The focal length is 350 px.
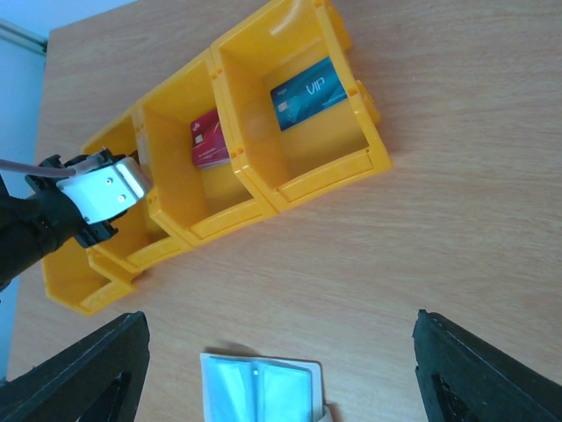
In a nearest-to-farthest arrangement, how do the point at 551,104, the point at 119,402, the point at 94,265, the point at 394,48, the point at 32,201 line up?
the point at 119,402 < the point at 551,104 < the point at 32,201 < the point at 394,48 < the point at 94,265

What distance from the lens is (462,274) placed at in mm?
290

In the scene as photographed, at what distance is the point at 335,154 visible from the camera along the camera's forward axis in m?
0.354

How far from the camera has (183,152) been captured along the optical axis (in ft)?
1.399

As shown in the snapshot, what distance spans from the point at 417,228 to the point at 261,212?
0.150 meters

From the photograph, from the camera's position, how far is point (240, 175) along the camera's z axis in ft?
1.053

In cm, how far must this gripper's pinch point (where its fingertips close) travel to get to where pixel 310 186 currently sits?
23.8

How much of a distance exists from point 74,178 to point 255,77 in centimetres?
21.3

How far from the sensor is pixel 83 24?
0.621m

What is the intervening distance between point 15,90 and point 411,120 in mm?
789

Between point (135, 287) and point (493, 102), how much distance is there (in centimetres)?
45.2

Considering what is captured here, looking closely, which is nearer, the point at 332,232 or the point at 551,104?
the point at 551,104

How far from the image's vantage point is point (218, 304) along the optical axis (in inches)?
16.56

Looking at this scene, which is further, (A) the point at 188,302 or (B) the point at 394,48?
(A) the point at 188,302

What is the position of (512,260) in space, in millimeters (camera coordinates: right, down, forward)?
(187, 42, 273)

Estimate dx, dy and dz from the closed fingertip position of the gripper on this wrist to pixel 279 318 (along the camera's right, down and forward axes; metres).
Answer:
(0.001, 0.086, 0.280)

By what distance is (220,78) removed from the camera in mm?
338

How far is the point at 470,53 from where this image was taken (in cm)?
29.9

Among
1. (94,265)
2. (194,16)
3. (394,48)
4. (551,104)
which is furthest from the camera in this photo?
(194,16)

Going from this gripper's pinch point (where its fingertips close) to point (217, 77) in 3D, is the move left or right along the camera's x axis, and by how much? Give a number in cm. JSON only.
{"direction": "left", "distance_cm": 6.1}

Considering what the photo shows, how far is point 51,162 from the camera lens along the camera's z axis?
342 millimetres

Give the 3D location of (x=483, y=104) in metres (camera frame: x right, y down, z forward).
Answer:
(0.174, -0.089, 0.291)

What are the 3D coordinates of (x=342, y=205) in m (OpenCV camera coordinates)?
(0.065, -0.003, 0.349)

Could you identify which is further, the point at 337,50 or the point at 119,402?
the point at 337,50

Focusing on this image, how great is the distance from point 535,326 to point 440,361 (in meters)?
0.250

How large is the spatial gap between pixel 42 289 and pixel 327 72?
2.064 ft

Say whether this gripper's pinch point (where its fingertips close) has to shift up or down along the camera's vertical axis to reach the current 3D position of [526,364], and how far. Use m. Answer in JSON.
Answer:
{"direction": "down", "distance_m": 0.086}
